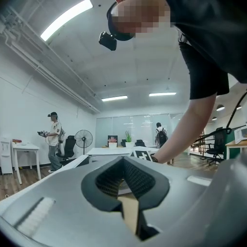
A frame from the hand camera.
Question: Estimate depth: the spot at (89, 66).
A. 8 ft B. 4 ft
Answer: A

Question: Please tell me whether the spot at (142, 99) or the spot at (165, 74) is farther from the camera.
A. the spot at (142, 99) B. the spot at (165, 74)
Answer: A

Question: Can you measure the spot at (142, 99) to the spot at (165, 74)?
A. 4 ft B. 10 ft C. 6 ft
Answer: C

